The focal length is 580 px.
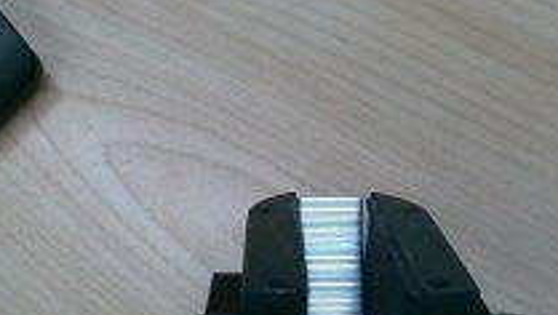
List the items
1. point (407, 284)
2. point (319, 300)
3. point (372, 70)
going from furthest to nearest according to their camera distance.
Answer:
point (372, 70) → point (319, 300) → point (407, 284)

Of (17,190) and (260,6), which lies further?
(260,6)

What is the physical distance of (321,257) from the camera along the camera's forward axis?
10.1 cm

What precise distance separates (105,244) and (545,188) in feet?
0.330

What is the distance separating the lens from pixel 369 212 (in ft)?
0.318

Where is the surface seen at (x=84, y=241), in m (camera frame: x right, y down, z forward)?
(-0.044, 0.019, 0.131)

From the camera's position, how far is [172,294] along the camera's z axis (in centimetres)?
12.5

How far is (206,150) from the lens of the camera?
0.459ft

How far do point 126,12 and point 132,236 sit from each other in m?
0.064

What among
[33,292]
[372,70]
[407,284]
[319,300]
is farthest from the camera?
[372,70]

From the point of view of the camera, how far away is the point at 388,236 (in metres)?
0.087

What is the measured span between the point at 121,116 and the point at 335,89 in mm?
53

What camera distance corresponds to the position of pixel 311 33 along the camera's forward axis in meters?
0.154

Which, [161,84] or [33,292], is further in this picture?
[161,84]

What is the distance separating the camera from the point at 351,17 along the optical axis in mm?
155

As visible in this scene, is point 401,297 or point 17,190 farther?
point 17,190

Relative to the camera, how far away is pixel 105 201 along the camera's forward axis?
0.136 metres

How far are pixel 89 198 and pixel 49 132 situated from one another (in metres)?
0.022

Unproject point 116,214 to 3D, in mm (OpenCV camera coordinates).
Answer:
(-38, 13, 134)

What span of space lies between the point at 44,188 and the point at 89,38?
0.043 meters

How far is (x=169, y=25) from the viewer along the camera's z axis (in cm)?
15.7

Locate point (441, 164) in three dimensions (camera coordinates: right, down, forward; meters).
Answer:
(0.038, 0.002, 0.135)

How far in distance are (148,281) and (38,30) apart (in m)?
0.078
